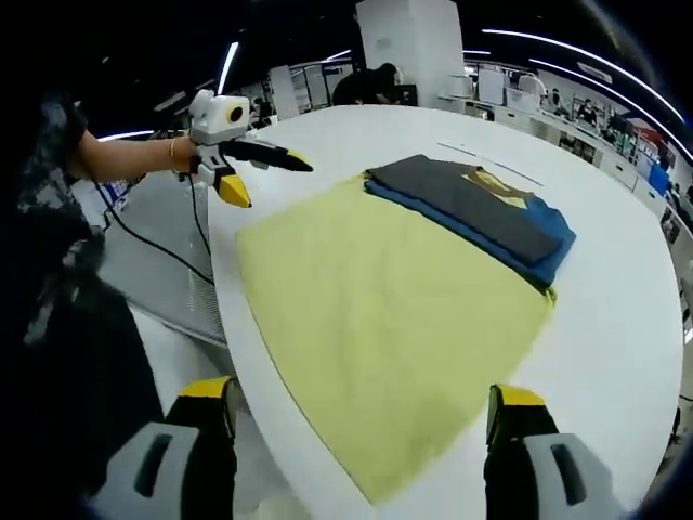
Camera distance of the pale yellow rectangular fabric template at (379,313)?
7.7 in
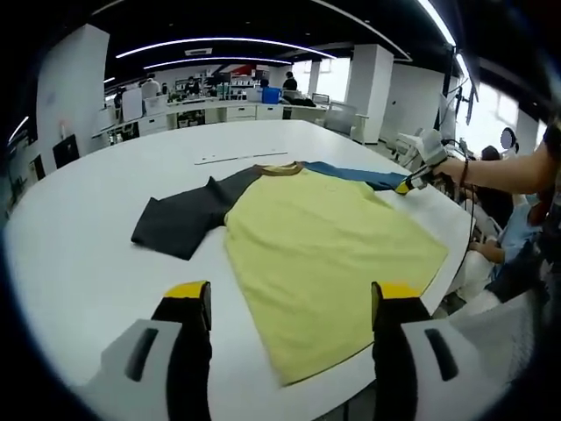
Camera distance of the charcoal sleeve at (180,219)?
10.7 in
